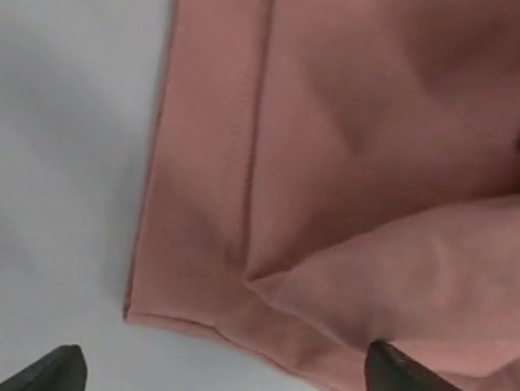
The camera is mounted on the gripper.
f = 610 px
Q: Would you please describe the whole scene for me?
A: A dusty pink cloth with a stitched border lies on a plain, light grey surface, with part of it folded over on the right. Two dark gripper tips reach in from the bottom of the view, one at the left corner and one towards the right.
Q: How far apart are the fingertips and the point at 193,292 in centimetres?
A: The point at 193,292 is 2.5 centimeters away.
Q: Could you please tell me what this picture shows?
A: The picture shows a close-up of a dusty pink piece of fabric with a stitched hem, lying partly folded on a pale grey surface.
